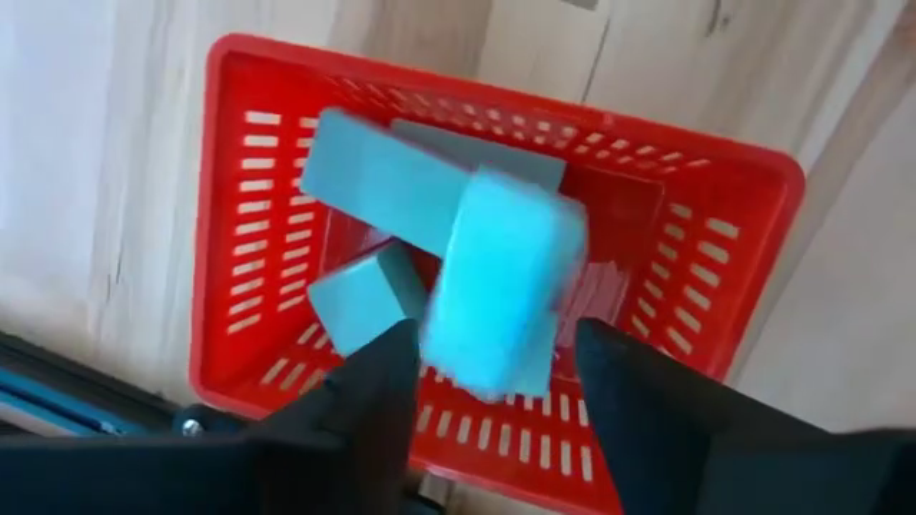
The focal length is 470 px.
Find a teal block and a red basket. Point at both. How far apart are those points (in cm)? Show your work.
Teal block: pixel (367, 295), depth ~ 16.0 cm
Red basket: pixel (689, 193), depth ~ 15.0 cm
Gap across the image ~ 11.2 cm
Depth gap = 16.0 - 15.0 = 1.0 cm
Distance = sqrt(gap across the image**2 + depth gap**2) = sqrt(11.2**2 + 1.0**2) = 11.2 cm
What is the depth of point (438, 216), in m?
0.145
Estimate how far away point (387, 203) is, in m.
0.148
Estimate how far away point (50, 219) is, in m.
0.214
